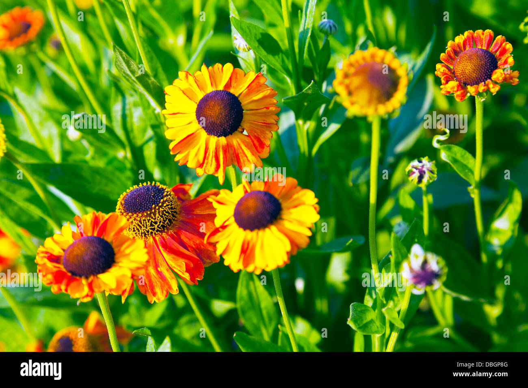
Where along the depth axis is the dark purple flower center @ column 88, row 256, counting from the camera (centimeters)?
30.9 centimeters
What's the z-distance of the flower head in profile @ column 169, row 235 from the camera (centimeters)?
35.2 centimeters
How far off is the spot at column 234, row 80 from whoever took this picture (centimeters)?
33.3 centimeters
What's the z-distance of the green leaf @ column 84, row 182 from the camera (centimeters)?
38.8 centimeters
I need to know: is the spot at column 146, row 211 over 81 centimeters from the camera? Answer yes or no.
no
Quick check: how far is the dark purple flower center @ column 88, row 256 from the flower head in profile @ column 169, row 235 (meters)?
0.053 meters
